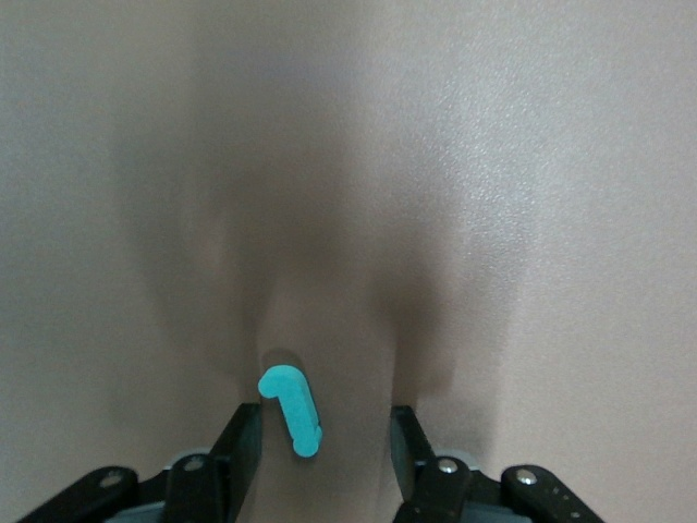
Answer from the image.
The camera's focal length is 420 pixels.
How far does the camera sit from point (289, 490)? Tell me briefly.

Approximately 6.3 in.

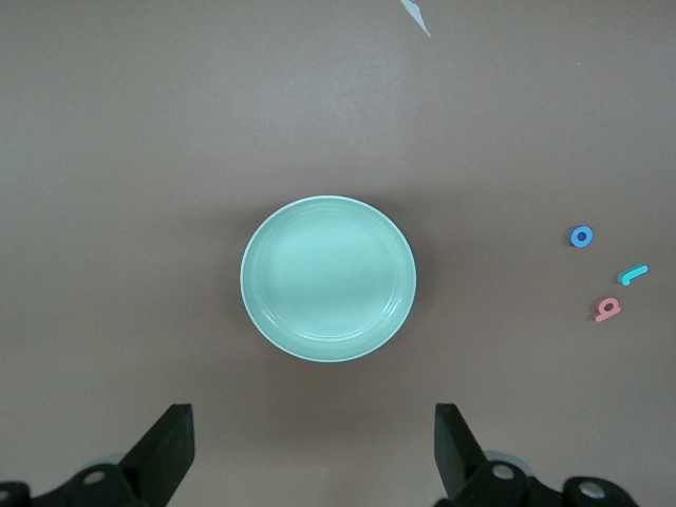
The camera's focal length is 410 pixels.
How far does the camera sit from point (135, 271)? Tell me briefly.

Approximately 18.8 in.

